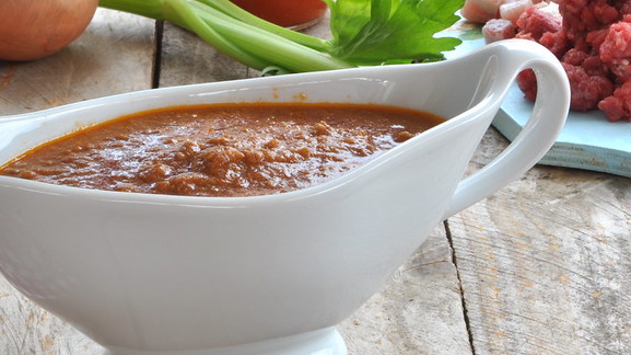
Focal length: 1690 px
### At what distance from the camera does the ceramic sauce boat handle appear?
About 53.5 centimetres

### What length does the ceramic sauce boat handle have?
About 6.2 centimetres

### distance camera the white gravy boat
About 48.1 centimetres

